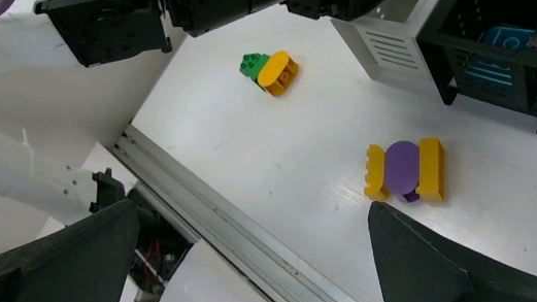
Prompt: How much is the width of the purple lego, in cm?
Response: 3.5 centimetres

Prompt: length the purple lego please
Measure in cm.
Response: 6.2 centimetres

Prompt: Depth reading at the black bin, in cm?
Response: 39.4 centimetres

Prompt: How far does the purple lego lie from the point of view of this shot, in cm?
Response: 44.4 centimetres

